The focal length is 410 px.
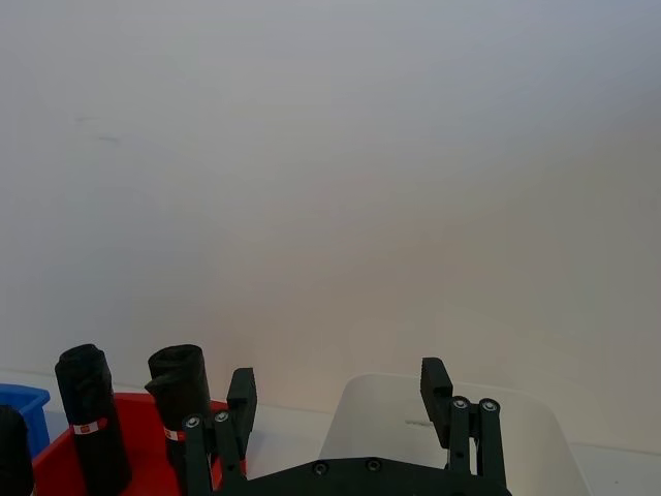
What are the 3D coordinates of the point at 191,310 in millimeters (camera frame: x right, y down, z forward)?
(-179, 81, 528)

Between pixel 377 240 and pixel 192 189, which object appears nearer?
pixel 377 240

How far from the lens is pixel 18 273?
0.568m

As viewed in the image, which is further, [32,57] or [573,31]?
[32,57]

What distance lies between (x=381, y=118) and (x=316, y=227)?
0.448 feet

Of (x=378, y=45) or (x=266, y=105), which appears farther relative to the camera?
(x=266, y=105)

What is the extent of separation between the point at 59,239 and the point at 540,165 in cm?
58.7

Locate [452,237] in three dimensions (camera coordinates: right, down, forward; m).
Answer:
(0.131, -0.012, 0.430)

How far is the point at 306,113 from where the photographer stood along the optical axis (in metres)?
0.424

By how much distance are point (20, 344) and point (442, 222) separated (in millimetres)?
638

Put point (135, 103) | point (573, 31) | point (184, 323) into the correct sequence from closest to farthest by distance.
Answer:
point (573, 31), point (135, 103), point (184, 323)

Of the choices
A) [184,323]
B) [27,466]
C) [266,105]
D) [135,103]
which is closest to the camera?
[27,466]

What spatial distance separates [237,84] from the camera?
43.1 cm

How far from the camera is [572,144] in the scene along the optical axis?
0.380 meters

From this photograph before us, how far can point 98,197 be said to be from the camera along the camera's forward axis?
0.508m

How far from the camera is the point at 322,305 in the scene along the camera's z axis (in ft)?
1.596

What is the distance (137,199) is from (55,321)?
24.6 cm

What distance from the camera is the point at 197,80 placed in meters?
0.439

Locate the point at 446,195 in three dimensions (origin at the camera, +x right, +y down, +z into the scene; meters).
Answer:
(0.121, -0.054, 0.419)

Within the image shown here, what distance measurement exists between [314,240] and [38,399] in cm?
35.7

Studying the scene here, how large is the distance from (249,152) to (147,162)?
0.131 metres

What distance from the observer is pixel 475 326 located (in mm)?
454

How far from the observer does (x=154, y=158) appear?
47.7 centimetres
